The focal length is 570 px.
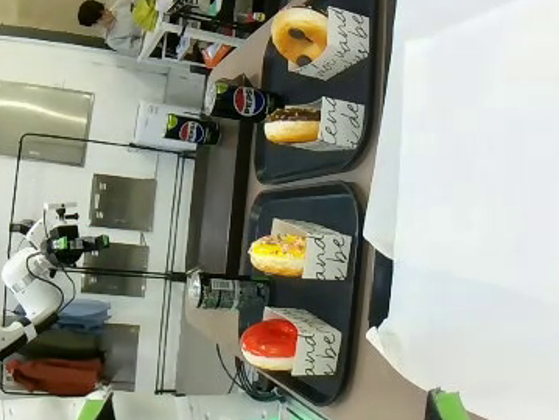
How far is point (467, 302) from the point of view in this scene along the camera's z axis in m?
0.429

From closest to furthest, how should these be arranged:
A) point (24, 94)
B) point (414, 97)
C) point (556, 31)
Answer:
point (556, 31) < point (414, 97) < point (24, 94)

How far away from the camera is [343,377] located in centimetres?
59.0

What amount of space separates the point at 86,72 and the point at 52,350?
64.43 inches

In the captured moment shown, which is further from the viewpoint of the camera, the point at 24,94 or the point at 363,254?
the point at 24,94

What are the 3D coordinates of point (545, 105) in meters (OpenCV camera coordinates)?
(0.192, -0.078, 0.377)

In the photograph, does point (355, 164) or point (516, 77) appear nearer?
point (516, 77)

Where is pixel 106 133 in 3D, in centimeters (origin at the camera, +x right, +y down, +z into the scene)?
(-99.1, -45.5, 315.9)

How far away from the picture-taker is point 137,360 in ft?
10.500

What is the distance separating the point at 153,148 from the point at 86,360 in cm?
129.9

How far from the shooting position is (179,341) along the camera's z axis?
3283 millimetres

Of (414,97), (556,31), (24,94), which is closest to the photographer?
(556,31)

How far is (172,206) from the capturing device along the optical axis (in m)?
3.267

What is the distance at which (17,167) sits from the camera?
9.828 ft

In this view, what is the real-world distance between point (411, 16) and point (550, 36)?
0.560 ft

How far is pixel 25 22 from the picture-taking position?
299.6 cm

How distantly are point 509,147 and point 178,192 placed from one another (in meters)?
2.969

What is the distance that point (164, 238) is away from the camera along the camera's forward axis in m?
3.252

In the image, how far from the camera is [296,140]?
0.660 metres

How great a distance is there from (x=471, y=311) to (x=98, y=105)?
304.6 cm

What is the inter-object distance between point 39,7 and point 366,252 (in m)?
3.112

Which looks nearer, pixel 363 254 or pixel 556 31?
pixel 556 31

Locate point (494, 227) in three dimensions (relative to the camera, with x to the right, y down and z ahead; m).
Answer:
(0.166, 0.012, 0.418)
